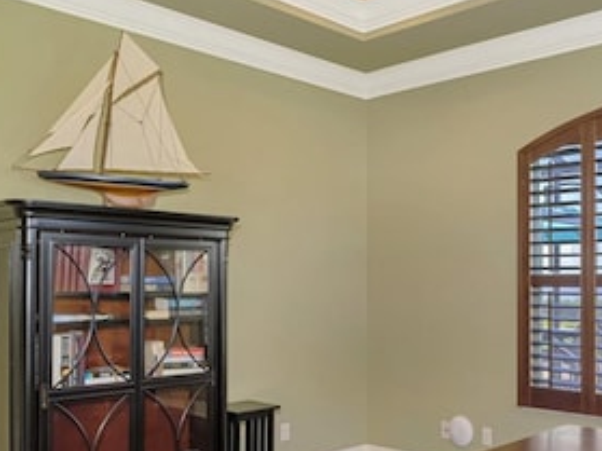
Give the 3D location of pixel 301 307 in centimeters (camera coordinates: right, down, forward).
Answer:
(2, 56, 477)

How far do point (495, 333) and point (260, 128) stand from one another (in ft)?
6.61

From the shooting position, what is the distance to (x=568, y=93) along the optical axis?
399 cm

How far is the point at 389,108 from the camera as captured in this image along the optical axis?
202 inches

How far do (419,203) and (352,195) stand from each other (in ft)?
1.82

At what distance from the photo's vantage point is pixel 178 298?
3.81 meters

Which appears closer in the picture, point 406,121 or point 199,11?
point 199,11

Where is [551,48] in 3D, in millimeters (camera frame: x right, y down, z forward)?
(1517, -1081, 4066)

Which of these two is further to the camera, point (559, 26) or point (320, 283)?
point (320, 283)

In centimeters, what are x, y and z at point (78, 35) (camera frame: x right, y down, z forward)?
(-110, -97, 399)

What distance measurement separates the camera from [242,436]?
166 inches

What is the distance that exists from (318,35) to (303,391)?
231cm

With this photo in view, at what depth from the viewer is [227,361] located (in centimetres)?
434

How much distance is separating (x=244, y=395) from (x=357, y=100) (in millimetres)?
2284

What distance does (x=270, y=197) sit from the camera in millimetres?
4689

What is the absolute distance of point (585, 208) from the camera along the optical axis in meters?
3.82

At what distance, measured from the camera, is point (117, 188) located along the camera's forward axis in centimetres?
380

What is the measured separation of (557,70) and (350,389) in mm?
2617

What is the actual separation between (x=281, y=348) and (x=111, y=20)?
2147 mm

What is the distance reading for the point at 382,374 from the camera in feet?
16.3

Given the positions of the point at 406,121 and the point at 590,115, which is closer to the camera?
the point at 590,115
